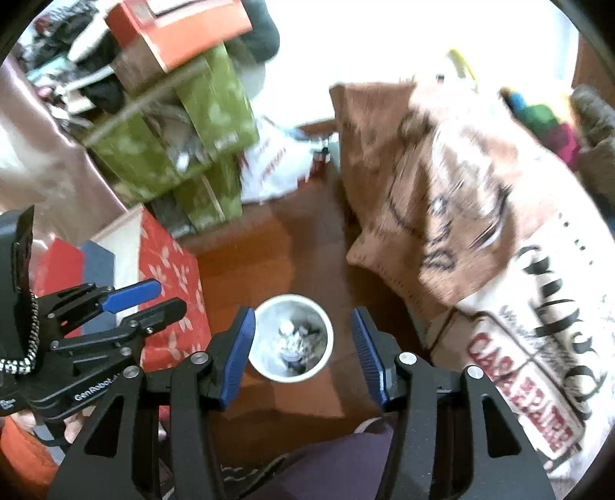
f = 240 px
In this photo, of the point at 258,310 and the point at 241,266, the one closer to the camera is the point at 258,310.
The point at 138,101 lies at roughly thirty-three centimetres from the camera.
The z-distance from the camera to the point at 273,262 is seventy-six centimetres.
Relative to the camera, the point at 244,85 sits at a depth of seventy-six centimetres.
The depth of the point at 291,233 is eighty centimetres.
